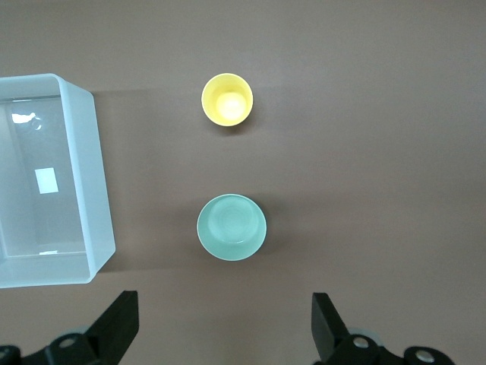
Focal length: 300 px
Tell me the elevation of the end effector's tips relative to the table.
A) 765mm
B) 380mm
B
